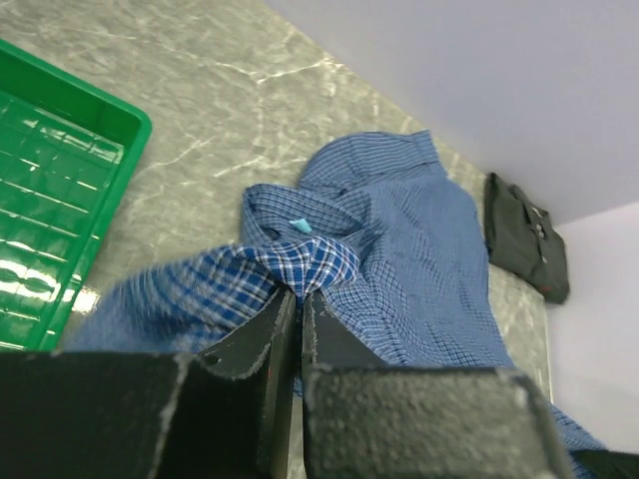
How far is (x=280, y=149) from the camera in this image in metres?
0.569

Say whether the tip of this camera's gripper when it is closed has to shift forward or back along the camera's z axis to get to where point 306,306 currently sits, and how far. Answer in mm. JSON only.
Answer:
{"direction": "back", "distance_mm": 31}

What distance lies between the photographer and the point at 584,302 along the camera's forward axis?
88.9cm

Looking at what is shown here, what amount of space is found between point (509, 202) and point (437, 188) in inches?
11.12

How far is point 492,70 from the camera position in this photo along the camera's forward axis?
66.9 cm

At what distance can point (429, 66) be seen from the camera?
0.685m

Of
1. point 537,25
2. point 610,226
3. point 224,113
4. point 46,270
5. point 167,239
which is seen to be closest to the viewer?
point 46,270

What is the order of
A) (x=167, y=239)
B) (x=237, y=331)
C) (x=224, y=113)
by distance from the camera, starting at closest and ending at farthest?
(x=237, y=331) < (x=167, y=239) < (x=224, y=113)

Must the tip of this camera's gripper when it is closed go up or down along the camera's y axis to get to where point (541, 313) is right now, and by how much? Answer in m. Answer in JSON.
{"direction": "down", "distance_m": 0.144}

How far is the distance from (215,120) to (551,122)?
0.627 meters

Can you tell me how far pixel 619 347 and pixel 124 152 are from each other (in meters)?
0.969

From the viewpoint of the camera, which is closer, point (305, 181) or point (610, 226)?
point (305, 181)

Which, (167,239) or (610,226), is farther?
(610,226)

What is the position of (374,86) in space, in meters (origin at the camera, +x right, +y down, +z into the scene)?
(0.108, -0.296, 0.740)

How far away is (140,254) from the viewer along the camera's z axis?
0.417 m

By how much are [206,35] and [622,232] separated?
37.56 inches

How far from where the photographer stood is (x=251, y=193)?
0.477m

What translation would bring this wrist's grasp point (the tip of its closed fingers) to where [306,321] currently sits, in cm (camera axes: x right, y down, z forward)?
(0.3, 0.4, -4.4)

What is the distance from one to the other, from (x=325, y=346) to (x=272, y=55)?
62.1 cm

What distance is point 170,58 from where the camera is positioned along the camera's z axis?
0.505m

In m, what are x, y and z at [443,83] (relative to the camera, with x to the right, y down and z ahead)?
(0.229, -0.290, 0.708)

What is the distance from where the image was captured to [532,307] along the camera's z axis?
33.80 inches

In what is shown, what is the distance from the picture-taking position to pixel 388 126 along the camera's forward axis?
0.737 metres

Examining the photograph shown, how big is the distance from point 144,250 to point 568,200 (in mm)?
937

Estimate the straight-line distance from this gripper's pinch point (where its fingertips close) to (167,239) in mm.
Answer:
333

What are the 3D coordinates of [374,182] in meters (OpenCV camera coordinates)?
(0.084, -0.088, 0.577)

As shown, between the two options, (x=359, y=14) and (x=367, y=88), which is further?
(x=367, y=88)
